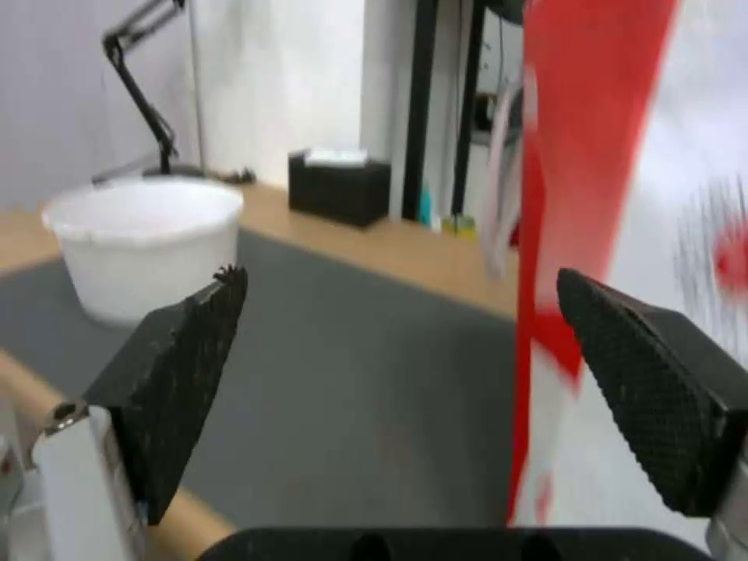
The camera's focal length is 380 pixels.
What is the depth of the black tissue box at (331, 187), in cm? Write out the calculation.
Actual span: about 22.6 cm
Edges: (289, 182), (389, 196)
Span in pixels = sqrt((389 - 289)^2 + (196 - 182)^2) = 101 px
Distance = focal length * actual span / span in pixels = 380 * 22.6 / 101 = 85.0 cm
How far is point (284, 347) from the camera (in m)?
0.47
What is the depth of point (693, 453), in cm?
7.5
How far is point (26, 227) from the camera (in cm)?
71.2
